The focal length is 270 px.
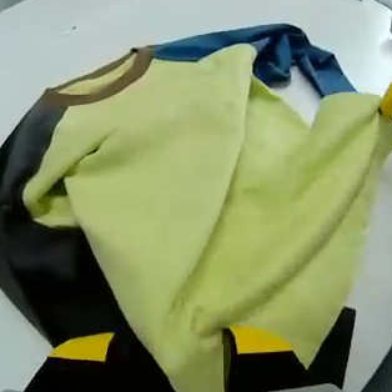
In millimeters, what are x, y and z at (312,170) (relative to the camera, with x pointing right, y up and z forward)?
(84, 19, 177)

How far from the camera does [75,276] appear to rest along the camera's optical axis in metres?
0.133

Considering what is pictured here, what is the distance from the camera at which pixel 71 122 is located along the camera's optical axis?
0.220 metres

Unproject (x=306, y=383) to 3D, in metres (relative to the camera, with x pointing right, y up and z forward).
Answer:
(0.037, -0.057, 0.062)

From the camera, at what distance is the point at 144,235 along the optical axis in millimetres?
139

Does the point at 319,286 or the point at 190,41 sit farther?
the point at 190,41

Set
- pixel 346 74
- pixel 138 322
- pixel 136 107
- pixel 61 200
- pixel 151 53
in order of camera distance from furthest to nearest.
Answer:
pixel 346 74 → pixel 151 53 → pixel 136 107 → pixel 61 200 → pixel 138 322

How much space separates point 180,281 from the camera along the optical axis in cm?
12.3

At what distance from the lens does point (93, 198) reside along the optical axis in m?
0.161

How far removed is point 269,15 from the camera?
1.377 ft

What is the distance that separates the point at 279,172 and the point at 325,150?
0.133 feet

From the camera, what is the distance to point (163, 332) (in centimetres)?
10.8

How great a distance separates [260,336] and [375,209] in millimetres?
176

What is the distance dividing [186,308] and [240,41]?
313 mm

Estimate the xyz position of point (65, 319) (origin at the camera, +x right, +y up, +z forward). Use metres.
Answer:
(-0.072, -0.070, 0.125)

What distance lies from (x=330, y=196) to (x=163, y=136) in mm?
128

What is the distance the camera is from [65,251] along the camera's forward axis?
0.140 m

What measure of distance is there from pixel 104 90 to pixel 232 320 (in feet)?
0.789

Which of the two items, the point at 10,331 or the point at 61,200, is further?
the point at 61,200

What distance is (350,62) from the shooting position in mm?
345

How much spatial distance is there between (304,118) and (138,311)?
23.4cm

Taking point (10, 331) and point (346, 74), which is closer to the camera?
point (10, 331)

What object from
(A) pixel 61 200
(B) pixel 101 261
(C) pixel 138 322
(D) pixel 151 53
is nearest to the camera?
(C) pixel 138 322
